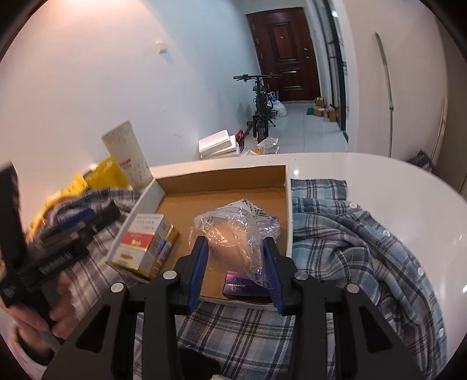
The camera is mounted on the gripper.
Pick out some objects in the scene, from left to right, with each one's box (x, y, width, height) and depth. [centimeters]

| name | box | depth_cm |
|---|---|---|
| yellow plastic bag | [85, 157, 44, 33] | 38.2 |
| white cylindrical container | [102, 121, 51, 68] | 33.7 |
| open cardboard box | [106, 165, 186, 145] | 31.4 |
| white box | [112, 213, 58, 65] | 19.3 |
| purple box | [223, 272, 47, 26] | 15.5 |
| black bicycle | [234, 73, 48, 70] | 218.6 |
| white plastic bag | [273, 100, 14, 19] | 256.6 |

